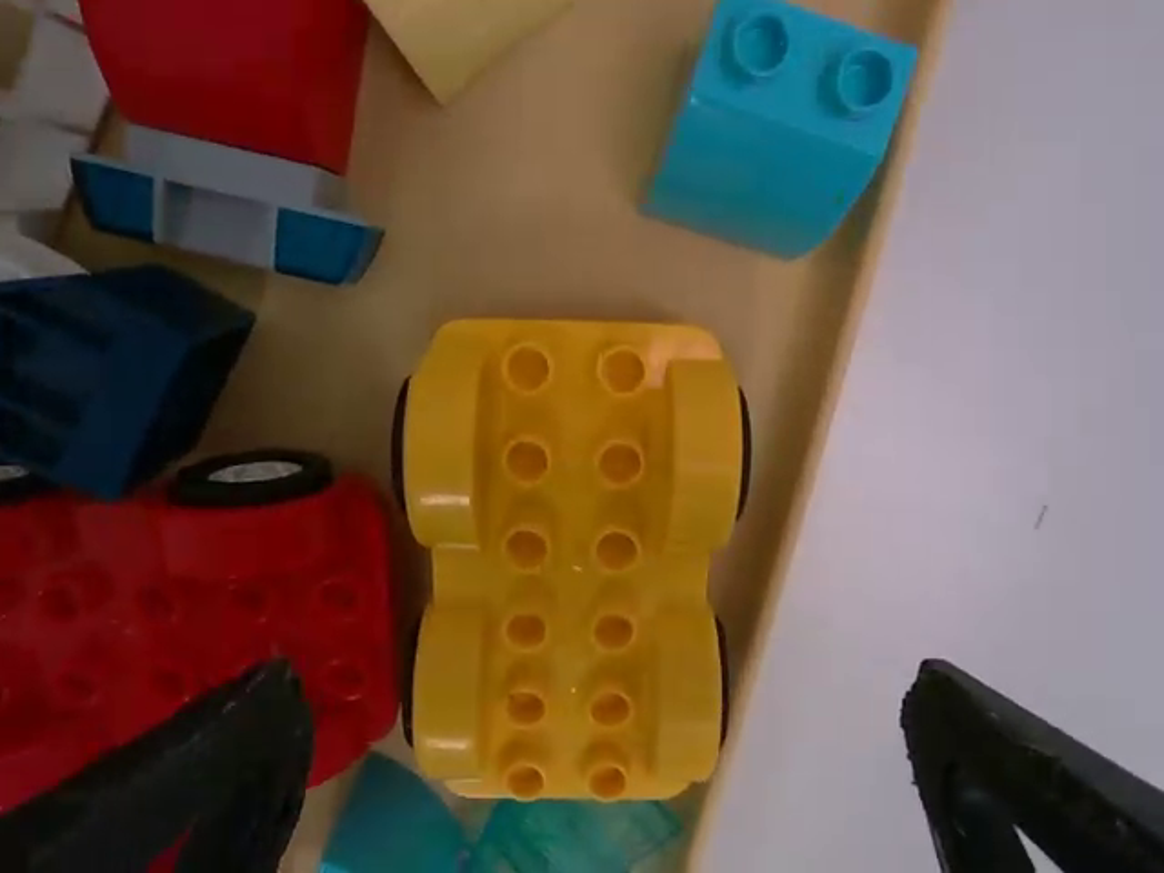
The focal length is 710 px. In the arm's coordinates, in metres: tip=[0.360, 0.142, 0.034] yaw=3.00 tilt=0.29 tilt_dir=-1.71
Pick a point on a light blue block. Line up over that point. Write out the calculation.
Light blue block: at (782, 119)
Where the gripper would land: (600, 598)
Gap right in the image: about 0.028 m
Gap up in the image: about 0.080 m
Image right, in the arm's axes = (cos(yaw), sin(yaw)) = (cos(3.00), sin(3.00)) = (-0.990, 0.141)
Image up, in the arm's axes = (-sin(yaw), cos(yaw)) = (-0.141, -0.990)
Move = gap right * image right + gap up * image up = 0.028 * (-0.990, 0.141) + 0.080 * (-0.141, -0.990) = (-0.039, -0.075) m
New position = tip + move = (0.360, 0.142) + (-0.039, -0.075) = (0.321, 0.067) m
Length of the move = sqrt((-0.039)^2 + (-0.075)^2) = 0.085 m
Lined up already (within 0.02 m)? 0.085 >= 0.02, so no
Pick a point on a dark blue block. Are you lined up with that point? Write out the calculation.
Dark blue block: at (110, 373)
Where the gripper would land: (600, 598)
Gap right in the image: about -0.076 m
Gap up in the image: about 0.043 m
Image right, in the arm's axes = (cos(yaw), sin(yaw)) = (cos(3.00), sin(3.00)) = (-0.990, 0.141)
Image up, in the arm's axes = (-sin(yaw), cos(yaw)) = (-0.141, -0.990)
Move = gap right * image right + gap up * image up = -0.076 * (-0.990, 0.141) + 0.043 * (-0.141, -0.990) = (0.069, -0.053) m
New position = tip + move = (0.360, 0.142) + (0.069, -0.053) = (0.429, 0.089) m
Length of the move = sqrt(0.069^2 + (-0.053)^2) = 0.087 m
Lined up (within 0.02 m)? 0.087 >= 0.02, so no
